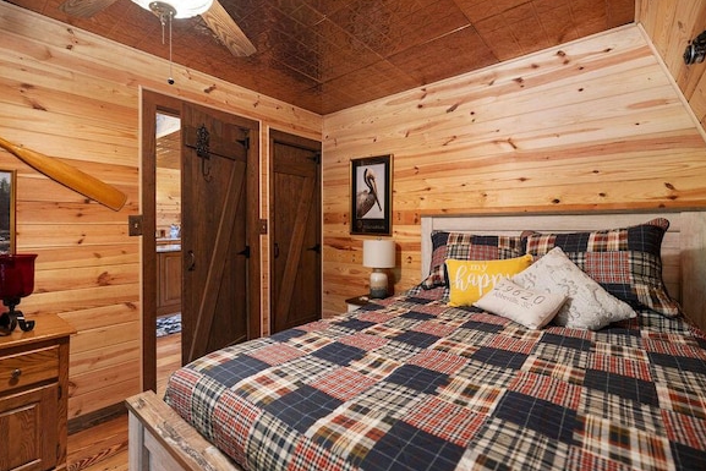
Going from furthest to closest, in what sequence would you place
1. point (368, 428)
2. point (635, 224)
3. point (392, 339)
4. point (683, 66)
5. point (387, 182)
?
point (387, 182)
point (635, 224)
point (683, 66)
point (392, 339)
point (368, 428)

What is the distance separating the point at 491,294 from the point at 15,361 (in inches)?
89.0

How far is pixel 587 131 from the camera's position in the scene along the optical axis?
227 cm

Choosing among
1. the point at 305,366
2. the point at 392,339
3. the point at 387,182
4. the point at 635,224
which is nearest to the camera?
the point at 305,366

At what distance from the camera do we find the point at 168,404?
1199mm

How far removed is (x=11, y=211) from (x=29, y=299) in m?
0.50

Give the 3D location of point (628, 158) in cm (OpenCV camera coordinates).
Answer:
(174, -49, 216)

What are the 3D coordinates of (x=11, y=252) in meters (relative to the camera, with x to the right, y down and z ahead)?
(-1.87, 0.09, 1.77)

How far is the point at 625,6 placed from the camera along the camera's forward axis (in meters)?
1.92

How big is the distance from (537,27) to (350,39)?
1.19m

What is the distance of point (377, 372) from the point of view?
1.10m

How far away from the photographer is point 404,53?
7.83ft

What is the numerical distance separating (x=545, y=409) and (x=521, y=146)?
83.4 inches

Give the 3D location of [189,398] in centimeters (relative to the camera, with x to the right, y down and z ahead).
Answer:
(-54, 53, 109)

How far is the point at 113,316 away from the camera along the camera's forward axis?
2.15 m

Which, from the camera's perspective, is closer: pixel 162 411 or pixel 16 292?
pixel 162 411

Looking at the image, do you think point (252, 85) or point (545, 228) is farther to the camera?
point (252, 85)

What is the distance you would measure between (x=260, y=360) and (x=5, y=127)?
1957 mm

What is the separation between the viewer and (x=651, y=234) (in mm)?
1783

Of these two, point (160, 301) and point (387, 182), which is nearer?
point (387, 182)

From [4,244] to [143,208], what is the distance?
2.36 feet

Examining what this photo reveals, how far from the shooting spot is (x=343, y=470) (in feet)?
2.33

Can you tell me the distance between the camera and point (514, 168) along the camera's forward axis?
2547mm
